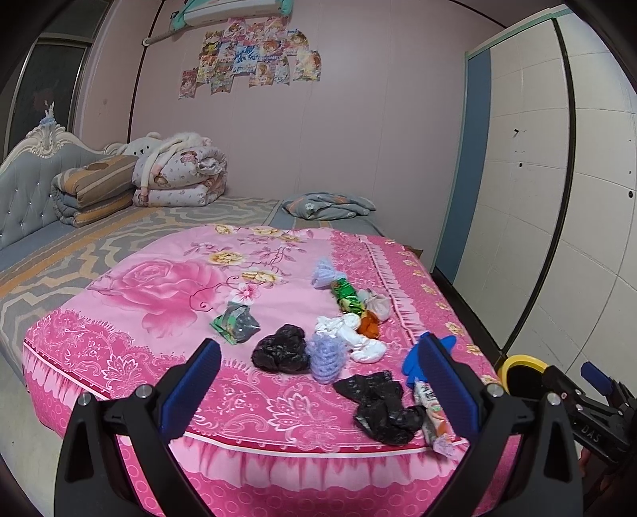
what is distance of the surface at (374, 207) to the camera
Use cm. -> The camera is 173.2cm from the surface at (374, 207).
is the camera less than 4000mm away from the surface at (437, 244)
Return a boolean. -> true
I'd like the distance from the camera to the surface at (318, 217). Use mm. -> Its depth is about 1325mm.
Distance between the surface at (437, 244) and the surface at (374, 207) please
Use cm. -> I'd say 67.1cm.
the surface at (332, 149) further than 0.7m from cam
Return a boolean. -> true
